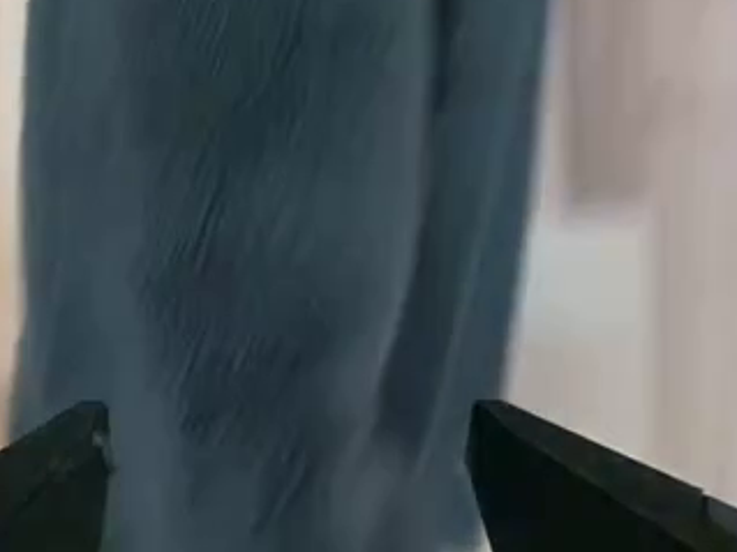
**Question:** What's the camera's distance to point 343,218? I need it in mm.
**Answer:** Approx. 213 mm

**Question:** What's the camera's distance to point 648,453? I need it in mm.
**Answer:** Approx. 217 mm

**Question:** What's the camera's distance to point 137,352? I need it in mm.
**Answer:** Approx. 217 mm

**Question:** What's the camera's distance to point 352,449? I need it in mm.
**Answer:** Approx. 214 mm

**Question:** What's the camera's distance to point 95,490? I need it in mm.
**Answer:** Approx. 88 mm

